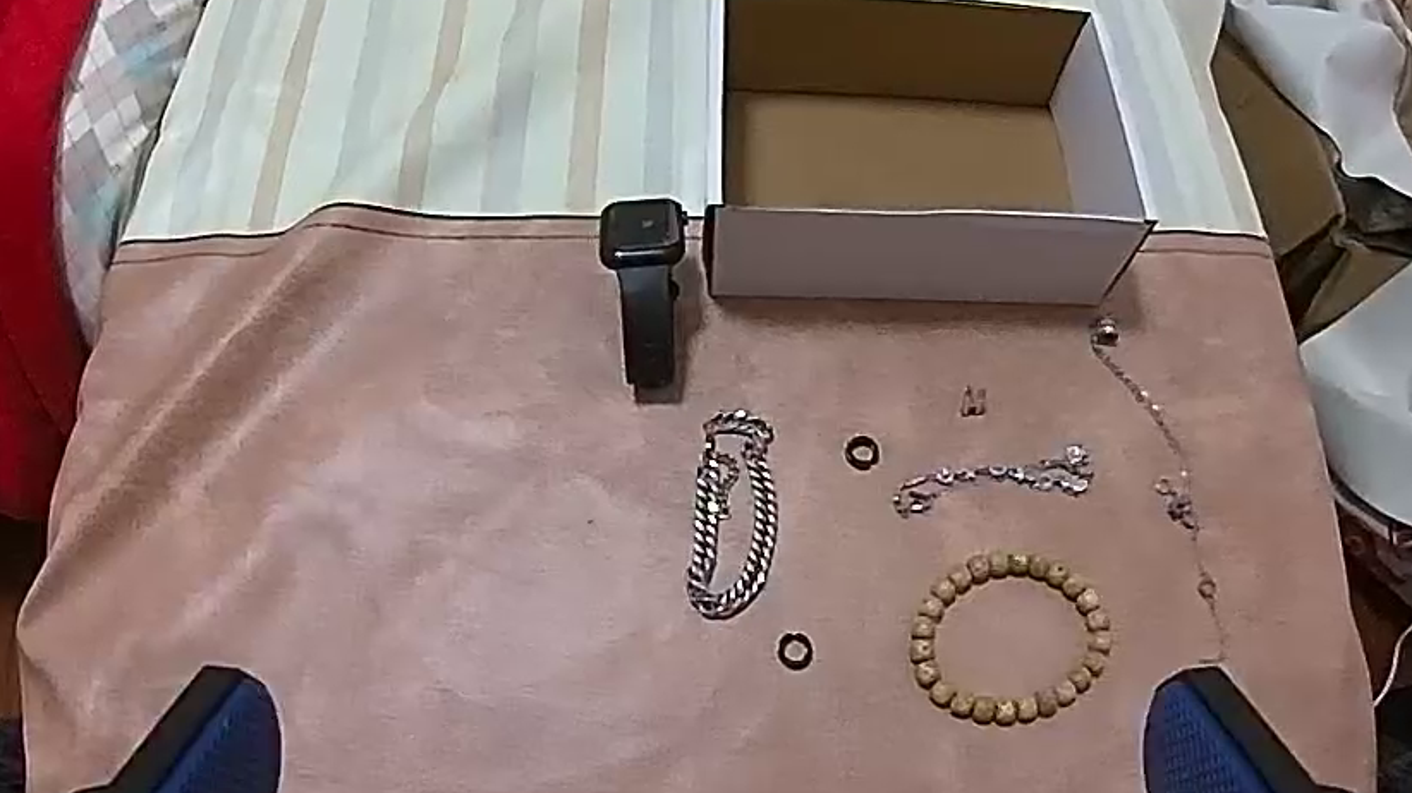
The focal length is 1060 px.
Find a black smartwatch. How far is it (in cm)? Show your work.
Pixel: (643, 285)
Edge pixels: (642, 198), (642, 400)
Span in the image = 400 - 198 = 202 px
Real span ~ 8.3 cm
Depth = focal length * real span / span in the image = 1060 * 8.3 / 202 = 43.6 cm
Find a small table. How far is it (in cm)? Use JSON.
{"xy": [390, 543], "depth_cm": 40.7}
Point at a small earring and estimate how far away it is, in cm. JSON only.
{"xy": [974, 397], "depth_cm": 43.9}
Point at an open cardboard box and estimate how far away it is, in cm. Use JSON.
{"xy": [1103, 139], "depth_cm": 44.0}
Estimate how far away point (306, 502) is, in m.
0.41
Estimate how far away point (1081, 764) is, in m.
0.37
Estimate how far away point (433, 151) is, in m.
0.48
